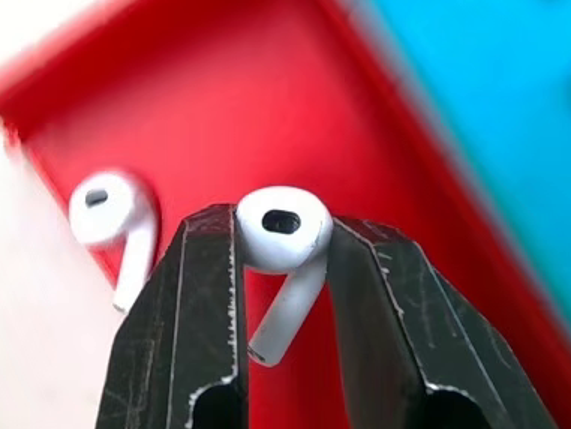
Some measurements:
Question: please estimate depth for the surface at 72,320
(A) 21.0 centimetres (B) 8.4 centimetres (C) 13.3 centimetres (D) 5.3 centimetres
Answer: (C) 13.3 centimetres

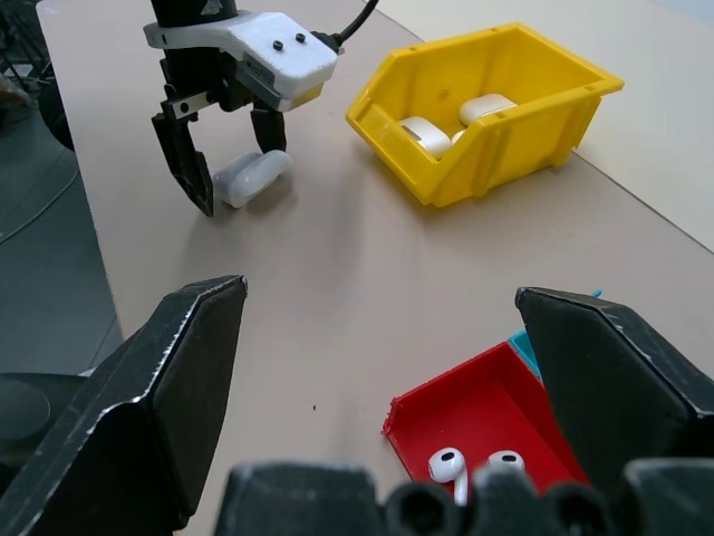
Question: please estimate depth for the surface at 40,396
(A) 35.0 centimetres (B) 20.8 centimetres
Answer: (A) 35.0 centimetres

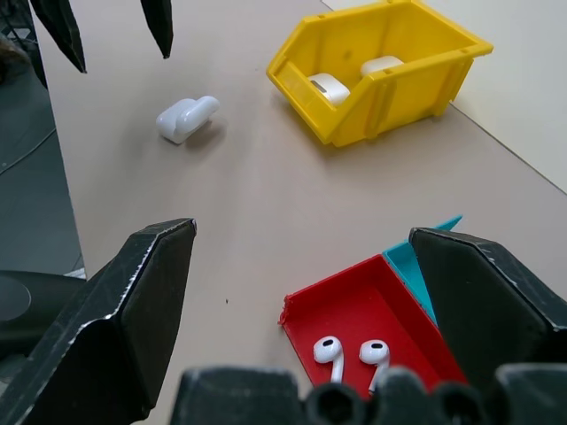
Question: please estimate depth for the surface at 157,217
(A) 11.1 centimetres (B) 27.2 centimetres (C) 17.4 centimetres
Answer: (B) 27.2 centimetres

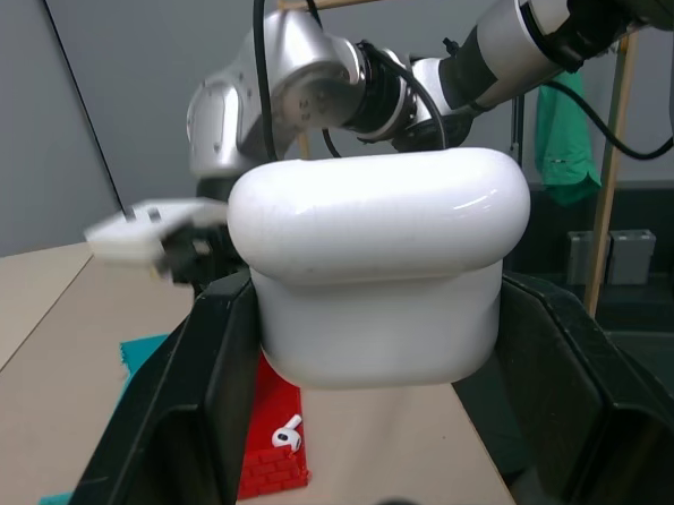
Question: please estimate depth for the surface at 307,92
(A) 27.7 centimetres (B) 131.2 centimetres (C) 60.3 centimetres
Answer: (A) 27.7 centimetres

